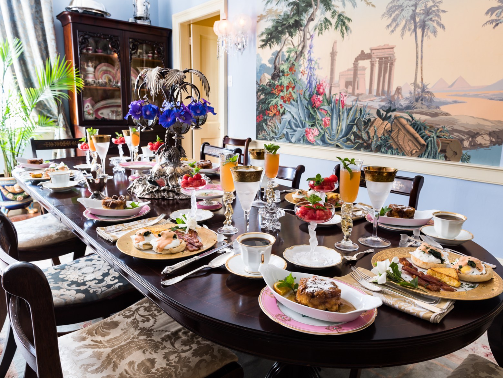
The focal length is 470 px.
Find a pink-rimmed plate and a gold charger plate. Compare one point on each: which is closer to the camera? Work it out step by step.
Pink-rimmed plate: at (308, 321), depth ≈ 91.4 cm
Gold charger plate: at (153, 255), depth ≈ 117.2 cm
Depths: 91.4 < 117.2
Closer to the camera: pink-rimmed plate
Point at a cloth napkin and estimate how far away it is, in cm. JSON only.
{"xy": [404, 301], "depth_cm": 98.7}
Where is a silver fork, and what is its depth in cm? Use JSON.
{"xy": [379, 289], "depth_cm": 102.3}
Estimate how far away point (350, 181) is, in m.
1.27
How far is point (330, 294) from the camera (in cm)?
92.5
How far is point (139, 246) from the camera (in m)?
1.20
